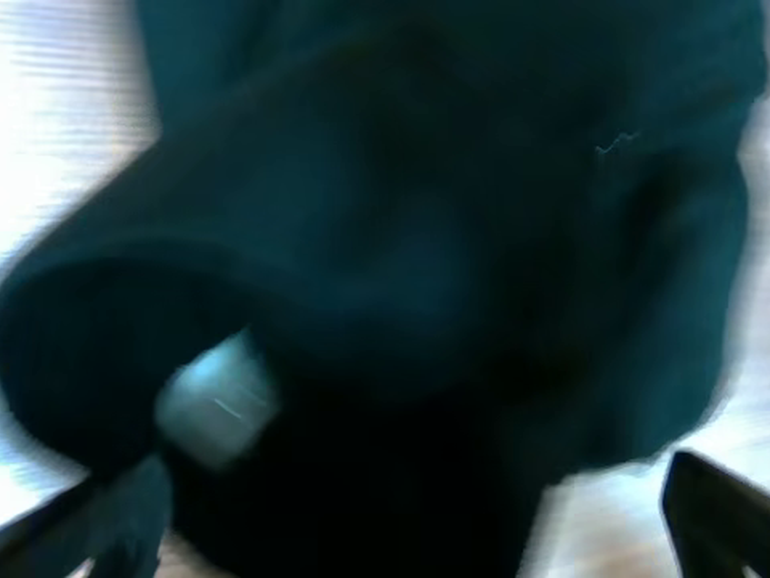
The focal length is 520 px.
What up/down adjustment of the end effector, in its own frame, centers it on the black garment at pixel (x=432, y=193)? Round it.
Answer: 2cm up
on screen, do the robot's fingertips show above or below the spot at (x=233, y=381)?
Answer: below
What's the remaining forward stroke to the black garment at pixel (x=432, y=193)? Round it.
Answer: around 11cm
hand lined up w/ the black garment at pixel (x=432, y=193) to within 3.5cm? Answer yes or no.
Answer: yes
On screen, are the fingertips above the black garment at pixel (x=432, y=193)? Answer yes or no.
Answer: no
